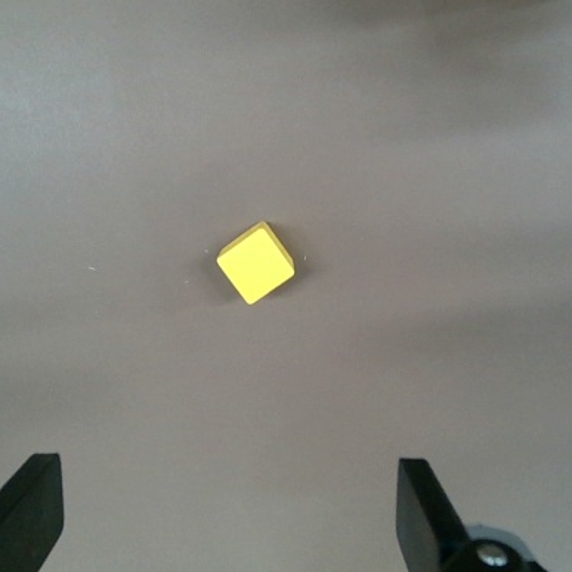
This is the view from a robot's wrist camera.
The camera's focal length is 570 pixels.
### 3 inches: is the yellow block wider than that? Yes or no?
no

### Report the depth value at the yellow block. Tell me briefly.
The distance between the lens and the yellow block is 18.9 inches.

